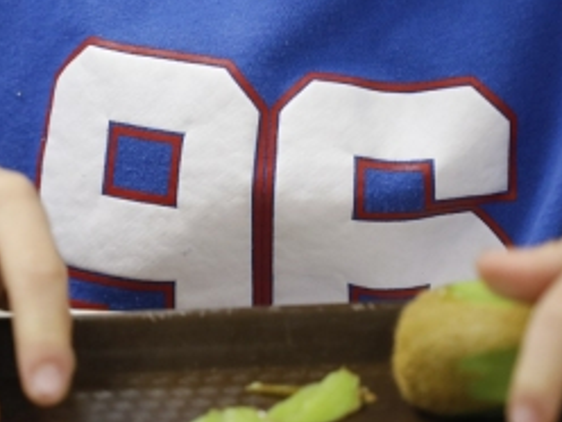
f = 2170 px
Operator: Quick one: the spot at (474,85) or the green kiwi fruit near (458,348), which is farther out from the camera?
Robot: The spot at (474,85) is farther.
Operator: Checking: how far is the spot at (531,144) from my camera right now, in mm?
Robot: Around 931 millimeters.
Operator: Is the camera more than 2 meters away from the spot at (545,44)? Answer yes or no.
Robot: no
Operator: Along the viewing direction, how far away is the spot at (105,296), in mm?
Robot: The spot at (105,296) sits about 948 millimeters away.
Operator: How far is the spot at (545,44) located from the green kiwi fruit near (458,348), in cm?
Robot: ~26.6 centimeters
